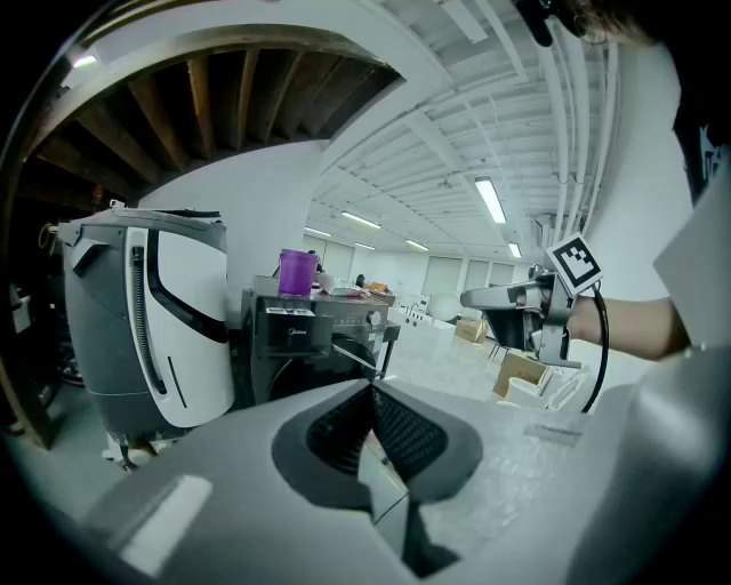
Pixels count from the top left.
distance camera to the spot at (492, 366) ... 2.83 metres
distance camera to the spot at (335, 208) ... 4.17 metres
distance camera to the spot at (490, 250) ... 4.44 metres
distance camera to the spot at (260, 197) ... 1.48 metres
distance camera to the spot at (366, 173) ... 2.45 metres
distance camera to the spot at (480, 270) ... 5.20 metres
